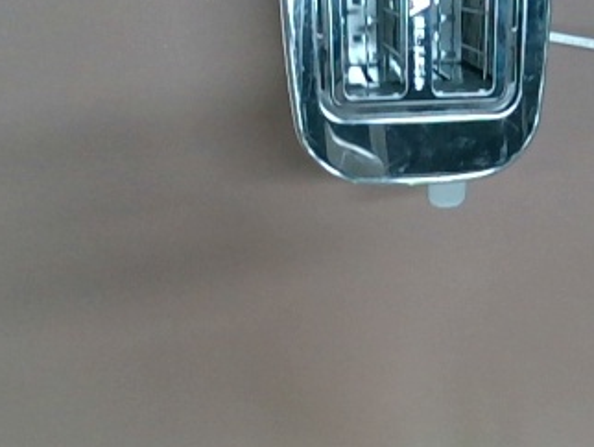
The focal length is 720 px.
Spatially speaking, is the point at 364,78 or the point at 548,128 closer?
the point at 364,78

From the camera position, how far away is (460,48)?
19.35 inches

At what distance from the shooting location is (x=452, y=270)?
0.640 m

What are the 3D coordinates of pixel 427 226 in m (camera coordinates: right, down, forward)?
(0.116, 0.002, 0.628)

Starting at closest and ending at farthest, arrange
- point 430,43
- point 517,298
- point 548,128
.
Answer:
point 430,43 < point 548,128 < point 517,298

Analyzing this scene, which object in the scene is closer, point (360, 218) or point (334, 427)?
point (360, 218)

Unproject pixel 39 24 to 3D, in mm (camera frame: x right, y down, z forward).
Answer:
(-202, -158, 584)

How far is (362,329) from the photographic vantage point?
2.174 feet

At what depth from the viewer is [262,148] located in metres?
0.611

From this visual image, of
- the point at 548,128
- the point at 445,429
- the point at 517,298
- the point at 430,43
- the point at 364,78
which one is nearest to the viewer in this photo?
the point at 430,43

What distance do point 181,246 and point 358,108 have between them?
278 mm

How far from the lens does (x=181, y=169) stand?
61.9 centimetres

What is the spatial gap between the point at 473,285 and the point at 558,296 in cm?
8.1

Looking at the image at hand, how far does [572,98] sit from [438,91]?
229mm

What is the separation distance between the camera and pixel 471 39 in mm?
460

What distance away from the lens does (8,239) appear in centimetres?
64.5

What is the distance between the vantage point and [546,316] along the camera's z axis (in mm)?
651

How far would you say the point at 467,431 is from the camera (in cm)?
69.4

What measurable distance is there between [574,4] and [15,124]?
1.542ft

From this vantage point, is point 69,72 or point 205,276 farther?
point 205,276

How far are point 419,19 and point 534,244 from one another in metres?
0.304

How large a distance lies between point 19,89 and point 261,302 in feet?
0.885

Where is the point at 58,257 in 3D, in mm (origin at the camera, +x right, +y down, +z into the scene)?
(-208, 30, 649)
